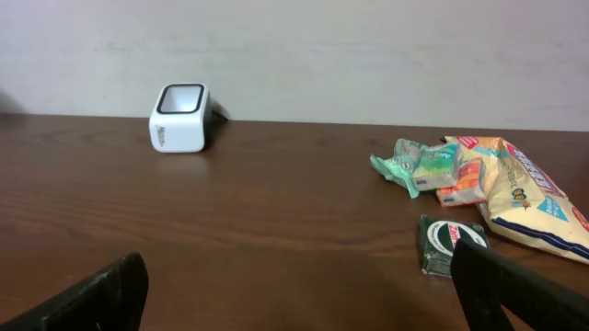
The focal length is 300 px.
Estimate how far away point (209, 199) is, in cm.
39.9
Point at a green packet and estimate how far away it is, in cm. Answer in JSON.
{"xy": [440, 233], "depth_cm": 31.5}
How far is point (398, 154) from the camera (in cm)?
44.8
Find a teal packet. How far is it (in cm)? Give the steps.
Location: (396, 168)
Endpoints: (372, 165), (414, 169)
Apparent size = sqrt((414 - 372)**2 + (169 - 165)**2) = 42 px
Real size ~ 5.8 cm
Depth = focal length * real size / apparent size = 300 * 5.8 / 42 = 41.4 cm
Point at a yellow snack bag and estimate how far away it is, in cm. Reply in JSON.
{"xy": [530, 214], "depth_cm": 30.0}
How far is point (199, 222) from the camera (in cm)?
36.1
